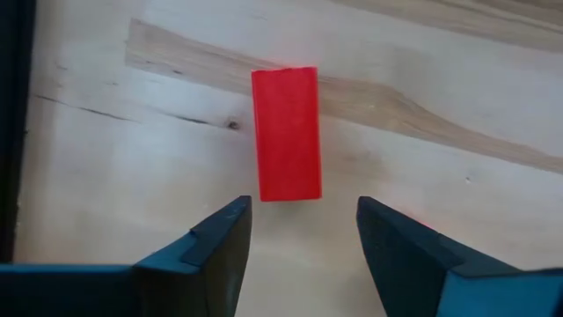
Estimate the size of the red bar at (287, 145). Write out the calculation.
True span ≈ 5.9 cm
Endpoints: (284, 68), (290, 200)
Apparent span = √((290 − 284)² + (200 − 68)²) = 132 px
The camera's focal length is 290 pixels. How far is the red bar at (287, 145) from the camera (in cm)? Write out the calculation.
Distance = focal length × true span / apparent span = 290 × 5.9 / 132 = 13.0 cm
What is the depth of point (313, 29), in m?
0.151
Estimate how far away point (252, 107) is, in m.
0.159
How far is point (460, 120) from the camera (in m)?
0.155
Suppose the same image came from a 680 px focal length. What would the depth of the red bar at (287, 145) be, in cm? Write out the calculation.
Distance = focal length × true span / apparent span = 680 × 5.9 / 132 = 30.4 cm
